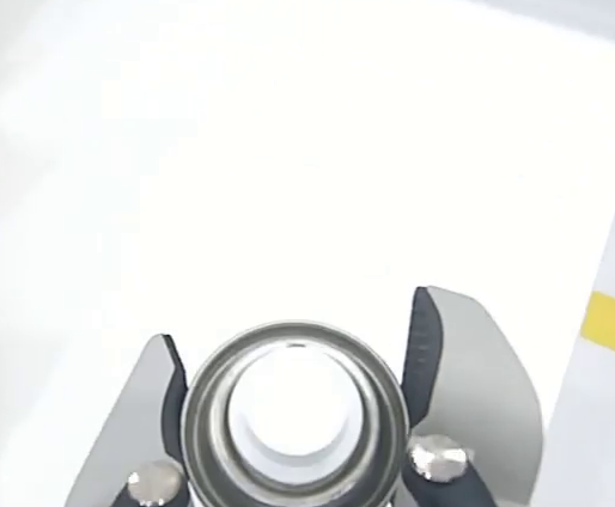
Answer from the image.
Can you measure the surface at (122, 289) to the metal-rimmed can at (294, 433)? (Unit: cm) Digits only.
19.2
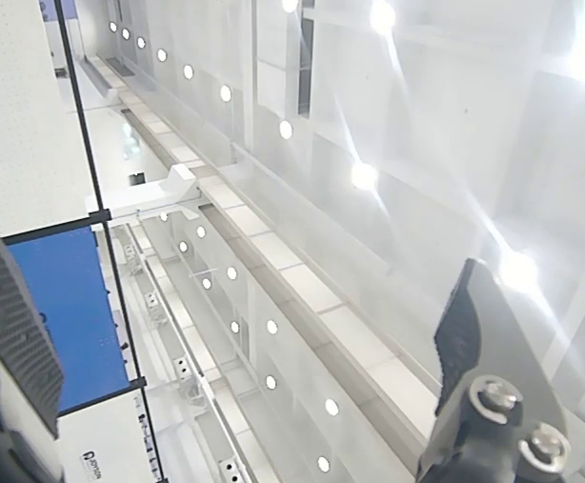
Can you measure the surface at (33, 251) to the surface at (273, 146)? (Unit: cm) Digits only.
479.5
